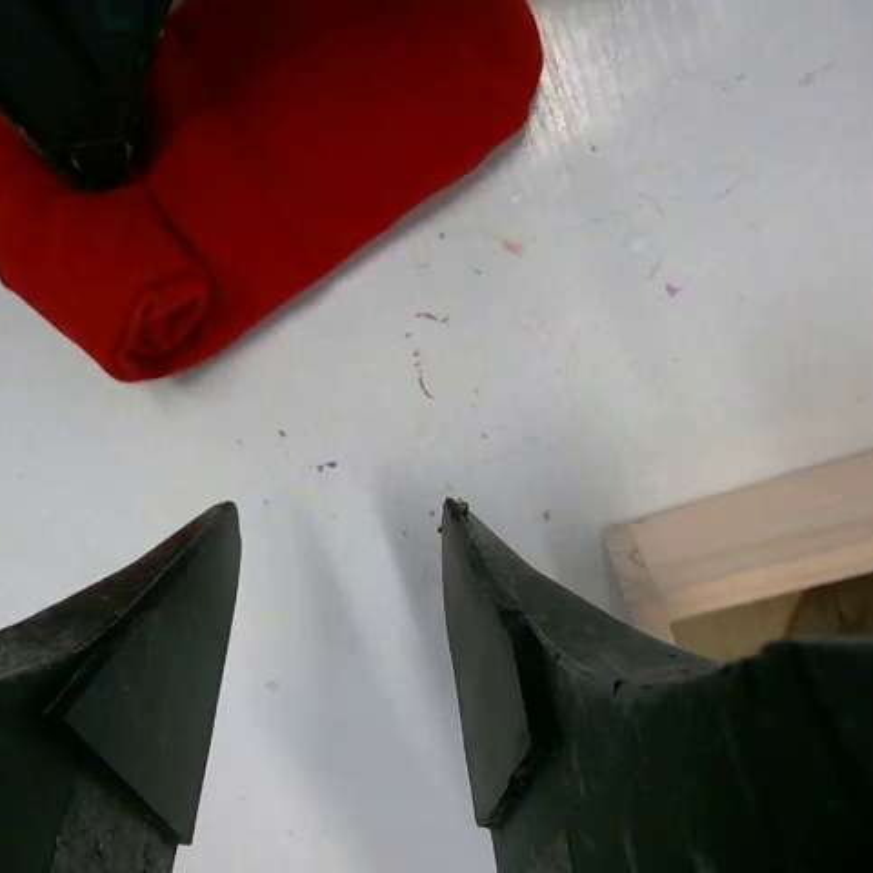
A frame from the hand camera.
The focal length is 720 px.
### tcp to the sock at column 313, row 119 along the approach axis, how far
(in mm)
96

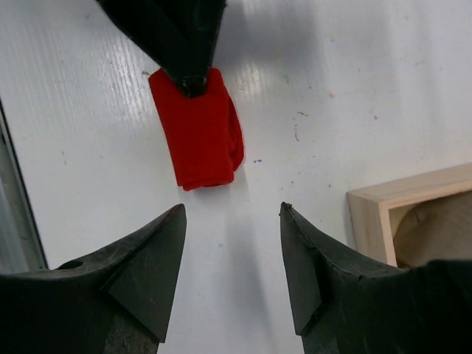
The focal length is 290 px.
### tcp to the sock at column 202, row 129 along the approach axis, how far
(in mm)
69

